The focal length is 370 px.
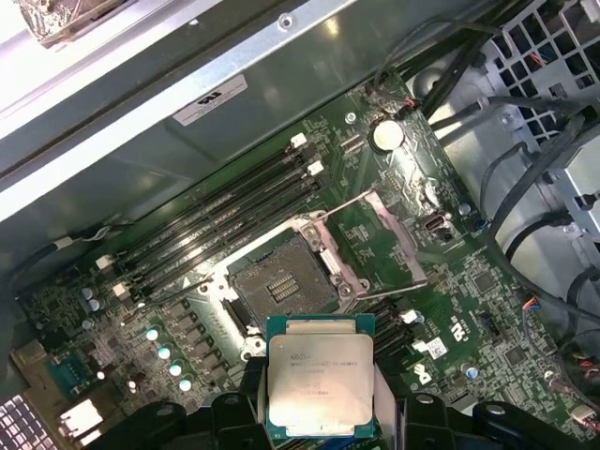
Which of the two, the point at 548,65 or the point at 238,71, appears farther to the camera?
the point at 548,65

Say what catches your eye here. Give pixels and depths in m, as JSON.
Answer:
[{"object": "cpu", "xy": [319, 384], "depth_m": 0.152}, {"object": "green board", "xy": [470, 280], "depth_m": 0.261}, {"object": "socket", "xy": [282, 280], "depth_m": 0.255}, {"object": "small round battery", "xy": [383, 133], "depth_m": 0.248}]

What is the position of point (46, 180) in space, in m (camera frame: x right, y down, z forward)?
(-0.071, -0.014, 0.104)

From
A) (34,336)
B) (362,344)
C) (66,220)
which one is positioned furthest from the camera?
(34,336)

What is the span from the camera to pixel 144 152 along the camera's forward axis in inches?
5.87

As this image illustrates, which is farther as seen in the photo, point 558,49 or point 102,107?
point 558,49

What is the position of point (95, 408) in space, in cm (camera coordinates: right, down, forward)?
(-12.8, 11.2, 23.0)

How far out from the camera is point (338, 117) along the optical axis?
0.253 m

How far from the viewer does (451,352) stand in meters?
0.263

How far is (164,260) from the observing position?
25.3cm

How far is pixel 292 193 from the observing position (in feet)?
0.830

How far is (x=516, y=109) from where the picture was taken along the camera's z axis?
26.2cm

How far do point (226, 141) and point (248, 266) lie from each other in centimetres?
8.9

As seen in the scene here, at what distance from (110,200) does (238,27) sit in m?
0.127

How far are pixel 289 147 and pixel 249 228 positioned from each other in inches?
2.36

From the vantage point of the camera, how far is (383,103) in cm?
25.3

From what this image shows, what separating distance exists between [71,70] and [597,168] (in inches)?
13.13

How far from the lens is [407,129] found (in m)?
0.254
